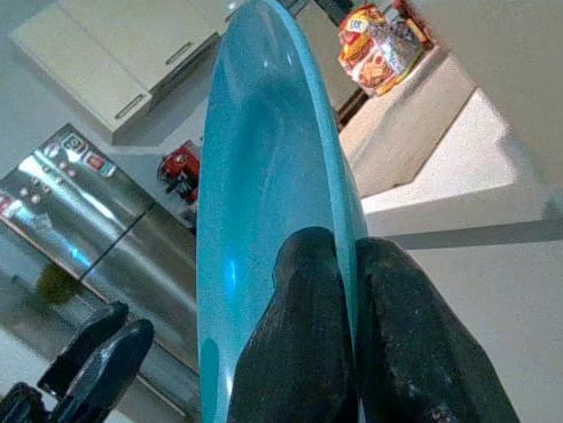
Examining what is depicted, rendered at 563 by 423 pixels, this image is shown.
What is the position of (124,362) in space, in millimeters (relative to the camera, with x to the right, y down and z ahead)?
(-90, 87, 270)

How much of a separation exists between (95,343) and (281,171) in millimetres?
216

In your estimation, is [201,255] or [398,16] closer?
[201,255]

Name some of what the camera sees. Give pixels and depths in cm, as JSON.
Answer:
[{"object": "teal plate", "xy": [260, 208], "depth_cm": 22.0}]

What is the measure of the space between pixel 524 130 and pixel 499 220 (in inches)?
3.37

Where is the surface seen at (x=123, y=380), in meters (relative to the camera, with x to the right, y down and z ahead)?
(-0.091, 0.098, 0.273)

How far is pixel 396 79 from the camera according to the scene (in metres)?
0.79

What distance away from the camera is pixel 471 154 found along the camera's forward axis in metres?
0.36

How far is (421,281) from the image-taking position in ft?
0.24

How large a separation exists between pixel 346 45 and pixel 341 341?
823mm

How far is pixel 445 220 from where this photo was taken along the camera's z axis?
32.4cm

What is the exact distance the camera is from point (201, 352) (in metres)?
0.26

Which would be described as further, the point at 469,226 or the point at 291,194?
the point at 469,226

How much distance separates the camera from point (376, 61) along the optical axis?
79.2 cm

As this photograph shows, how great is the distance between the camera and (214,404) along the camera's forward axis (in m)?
0.24

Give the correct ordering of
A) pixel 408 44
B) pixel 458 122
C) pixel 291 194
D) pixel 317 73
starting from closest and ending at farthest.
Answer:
1. pixel 317 73
2. pixel 291 194
3. pixel 458 122
4. pixel 408 44

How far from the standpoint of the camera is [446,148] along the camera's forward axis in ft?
1.37
